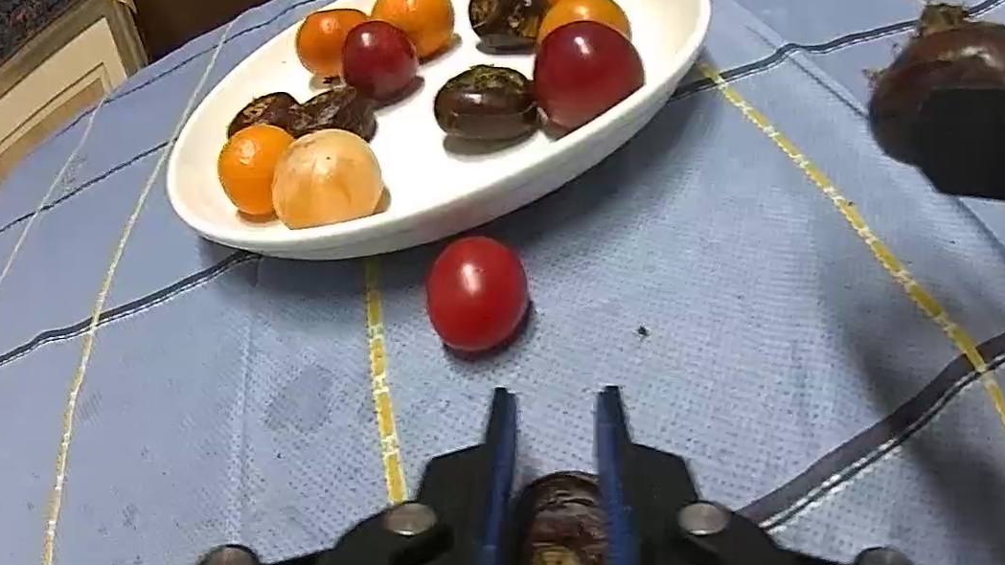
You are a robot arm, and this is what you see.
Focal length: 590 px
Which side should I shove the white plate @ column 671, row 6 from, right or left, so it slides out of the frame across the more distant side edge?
Right

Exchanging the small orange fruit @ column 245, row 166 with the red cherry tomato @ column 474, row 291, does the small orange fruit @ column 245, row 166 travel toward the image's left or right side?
Right

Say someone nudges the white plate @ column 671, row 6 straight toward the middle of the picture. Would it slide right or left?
Left

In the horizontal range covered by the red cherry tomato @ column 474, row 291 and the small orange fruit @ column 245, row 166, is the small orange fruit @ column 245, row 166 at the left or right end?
Left

